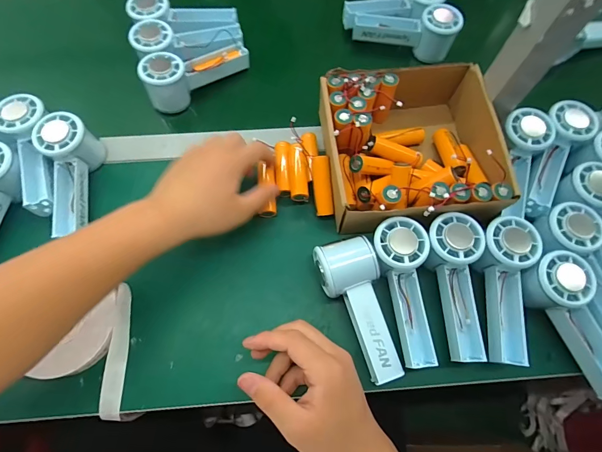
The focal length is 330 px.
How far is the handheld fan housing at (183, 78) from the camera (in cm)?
46.9
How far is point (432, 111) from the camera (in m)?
0.373
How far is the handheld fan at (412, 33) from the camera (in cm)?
50.3
